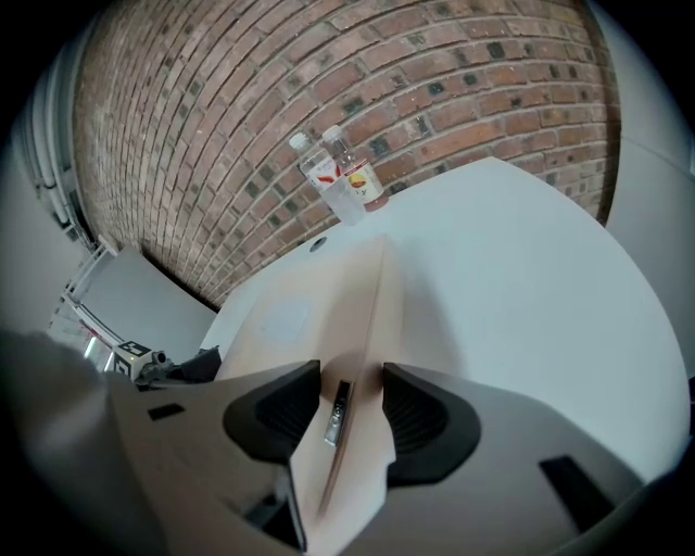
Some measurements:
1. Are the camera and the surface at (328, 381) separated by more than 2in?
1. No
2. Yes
2
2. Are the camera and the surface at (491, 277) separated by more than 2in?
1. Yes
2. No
1
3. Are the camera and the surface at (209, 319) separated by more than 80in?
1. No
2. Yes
1
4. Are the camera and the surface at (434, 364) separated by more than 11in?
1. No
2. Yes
1
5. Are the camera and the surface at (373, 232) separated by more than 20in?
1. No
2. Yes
1
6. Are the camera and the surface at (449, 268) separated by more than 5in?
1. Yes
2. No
1
